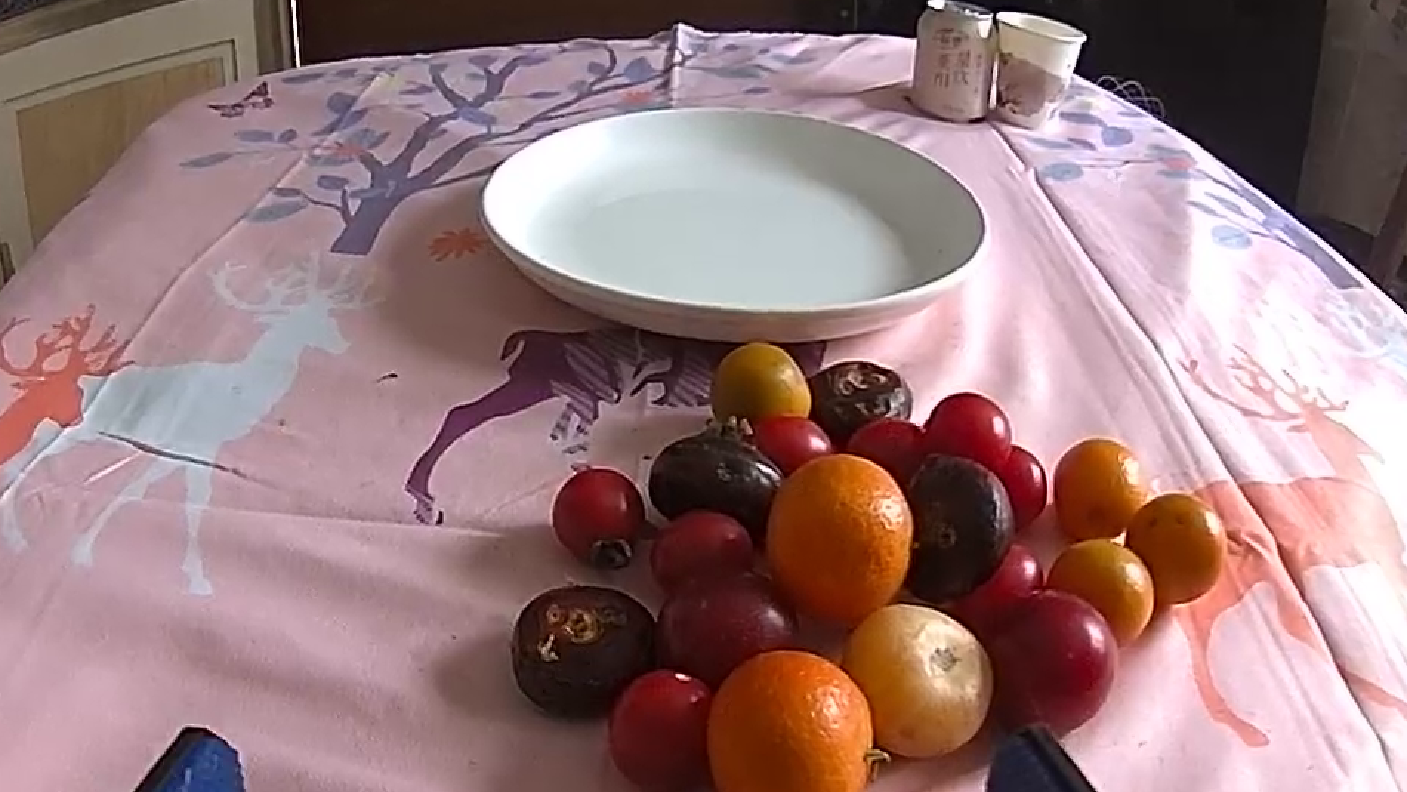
Which of the small brown round fruit seen at column 580, row 643 or the paper cup seen at column 1033, row 48 could the wrist camera touch with a longer straight move? -> the paper cup
If this photo were converted to a disparity image with closer points shown lighter, which would be darker, the can seen at column 959, row 34 or the small brown round fruit seen at column 580, row 643? -> the can
Suppose the photo fades out column by column, beginning on the left. Is the can seen at column 959, row 34 gone before the middle of the picture? -> no
Which direction, right or left, should a viewer glance to move from the paper cup seen at column 1033, row 48 over to the small brown round fruit seen at column 580, row 643 in this picture? -> left
